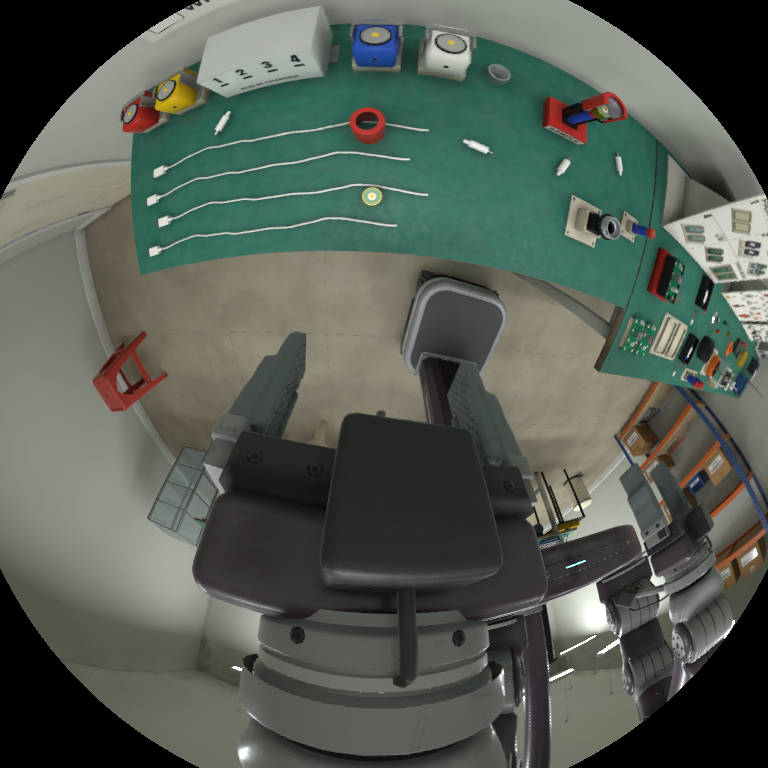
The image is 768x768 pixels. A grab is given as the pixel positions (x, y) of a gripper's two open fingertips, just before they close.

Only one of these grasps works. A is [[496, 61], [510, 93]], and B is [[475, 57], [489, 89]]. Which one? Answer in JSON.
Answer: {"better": "A", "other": "slips"}

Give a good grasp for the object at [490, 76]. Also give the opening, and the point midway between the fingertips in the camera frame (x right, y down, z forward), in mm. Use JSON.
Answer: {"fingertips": [[491, 61], [500, 91]], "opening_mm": 65, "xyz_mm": [165, -453, 146]}

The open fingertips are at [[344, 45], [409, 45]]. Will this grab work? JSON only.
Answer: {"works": true}

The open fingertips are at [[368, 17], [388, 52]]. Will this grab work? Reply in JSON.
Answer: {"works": false, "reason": "finger_hits_object"}

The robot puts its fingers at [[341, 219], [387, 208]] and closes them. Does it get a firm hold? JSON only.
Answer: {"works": false, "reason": "slips"}

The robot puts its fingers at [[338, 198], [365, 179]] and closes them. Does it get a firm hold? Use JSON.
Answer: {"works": false, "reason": "misses"}

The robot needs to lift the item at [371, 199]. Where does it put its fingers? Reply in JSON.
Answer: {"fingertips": [[358, 205], [386, 188]]}

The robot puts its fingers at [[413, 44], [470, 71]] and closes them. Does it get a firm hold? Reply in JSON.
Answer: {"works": true}

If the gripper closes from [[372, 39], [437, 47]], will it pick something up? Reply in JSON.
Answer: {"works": false, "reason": "finger_hits_object"}

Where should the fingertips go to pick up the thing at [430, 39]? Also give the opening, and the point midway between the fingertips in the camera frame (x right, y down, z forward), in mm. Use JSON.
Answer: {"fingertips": [[414, 46], [477, 58]], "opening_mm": 84, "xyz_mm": [80, -425, 112]}

